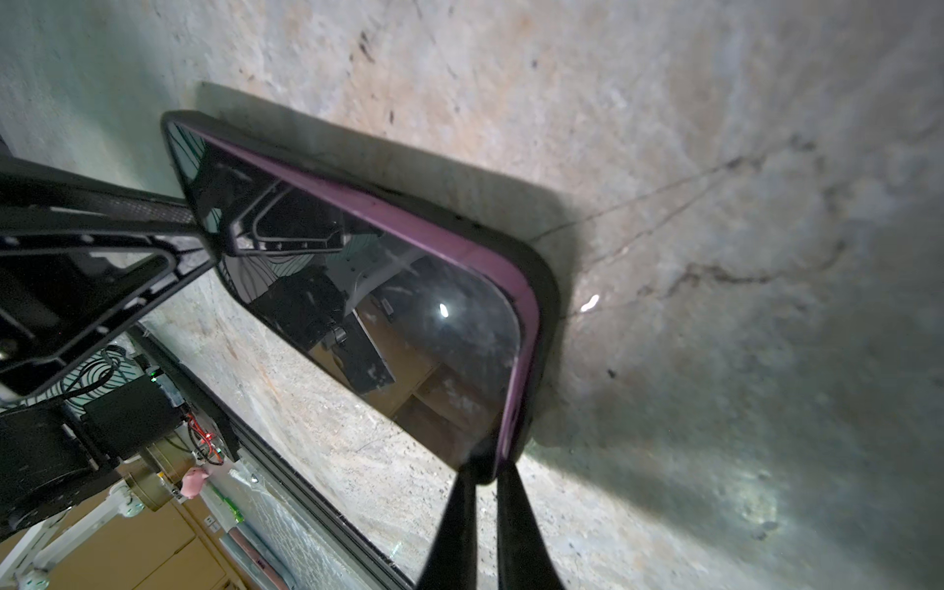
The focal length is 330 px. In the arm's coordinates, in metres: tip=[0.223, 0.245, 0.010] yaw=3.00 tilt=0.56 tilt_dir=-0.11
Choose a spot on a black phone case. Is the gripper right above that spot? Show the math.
Black phone case: pixel (546, 286)
Where the gripper would land: (504, 443)
Error right in the image: about 0.011 m
Error up in the image: about 0.057 m
Image right, in the arm's axes = (cos(yaw), sin(yaw)) = (cos(3.00), sin(3.00)) = (-0.990, 0.141)
Image up, in the arm's axes = (-sin(yaw), cos(yaw)) = (-0.141, -0.990)
Move = error right * image right + error up * image up = 0.011 * (-0.990, 0.141) + 0.057 * (-0.141, -0.990) = (-0.019, -0.055) m
New position = tip + move = (0.223, 0.245) + (-0.019, -0.055) = (0.204, 0.190) m
Distance to move = sqrt((-0.019)^2 + (-0.055)^2) = 0.058 m
Lined up (within 0.02 m)? 0.058 >= 0.02, so no
